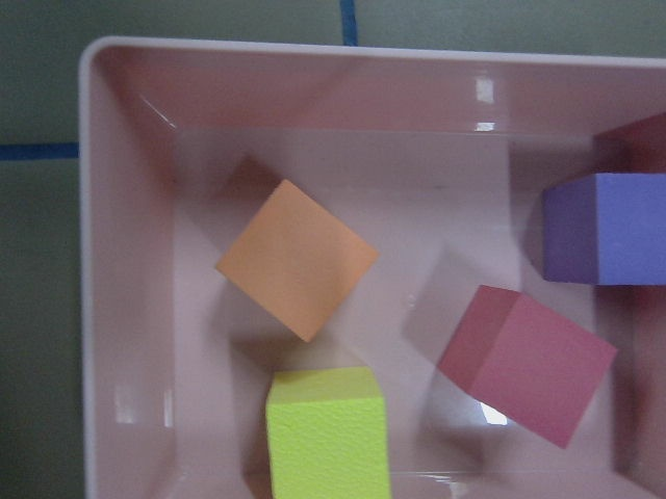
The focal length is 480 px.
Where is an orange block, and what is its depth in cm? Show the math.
Pixel: (297, 259)
Edge pixels: (249, 223), (344, 298)
Apparent span = sqrt((344 - 249)^2 + (298 - 223)^2) = 121 px
Actual span: about 6.3 cm
Depth = focal length * actual span / apparent span = 480 * 6.3 / 121 = 25.0 cm
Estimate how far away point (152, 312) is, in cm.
27.7
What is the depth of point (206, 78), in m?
0.239
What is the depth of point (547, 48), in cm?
32.5
